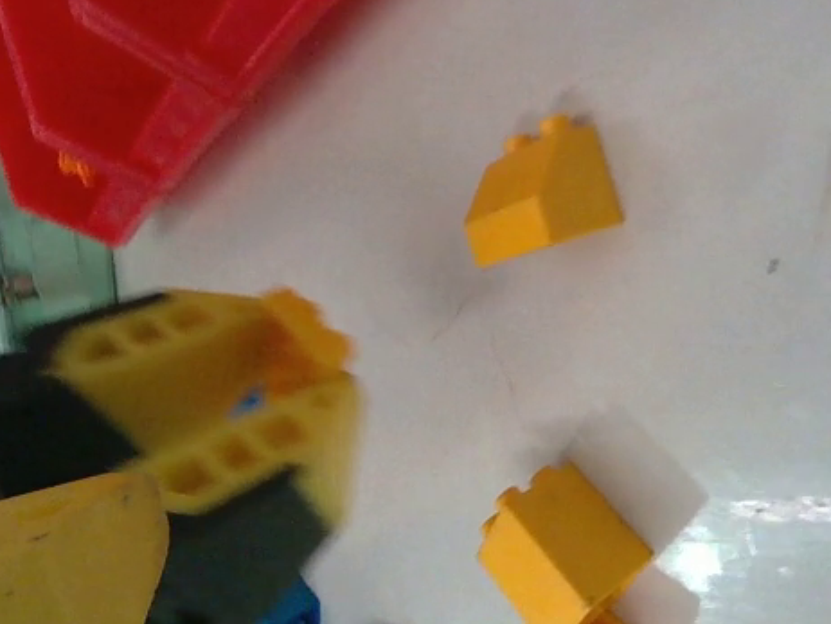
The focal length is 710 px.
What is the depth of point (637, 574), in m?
0.215
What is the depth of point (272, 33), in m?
0.251
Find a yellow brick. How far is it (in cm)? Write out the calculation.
Pixel: (562, 554)
Edge pixels: (504, 495), (604, 606)
Size in the image = sqrt((604 - 504)**2 + (606 - 495)**2) = 149 px
Real size ~ 4.2 cm
Depth = focal length * real size / size in the image = 710 * 4.2 / 149 = 20.0 cm
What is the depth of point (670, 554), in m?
0.211
